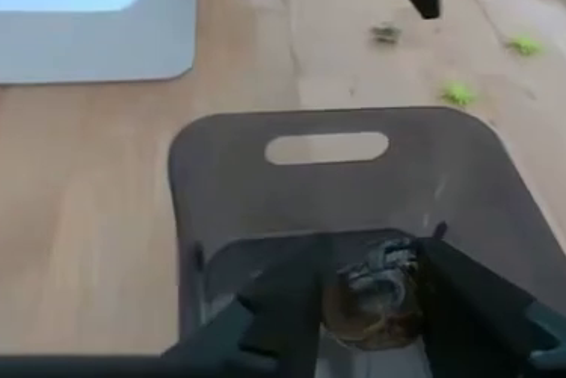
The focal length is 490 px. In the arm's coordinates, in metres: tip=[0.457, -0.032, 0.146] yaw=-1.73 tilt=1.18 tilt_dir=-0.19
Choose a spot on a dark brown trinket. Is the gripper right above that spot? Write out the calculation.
Dark brown trinket: at (375, 306)
Where the gripper would land: (362, 255)
Gap right in the picture ≈ 0.001 m
Gap up in the picture ≈ -0.014 m
Picture right, in the arm's axes = (cos(yaw), sin(yaw)) = (cos(-1.73), sin(-1.73)) = (-0.159, -0.987)
Picture up, in the arm's axes = (-sin(yaw), cos(yaw)) = (0.987, -0.159)
Move = gap right × picture right + gap up × picture up = 0.001 × (-0.159, -0.987) + (-0.014) × (0.987, -0.159) = (-0.014, 0.001) m
New position = tip + move = (0.457, -0.032) + (-0.014, 0.001) = (0.443, -0.031) m
Length of the move = √((-0.014)² + 0.001²) = 0.014 m
Lined up (within 0.02 m)? 0.014 < 0.02, so yes
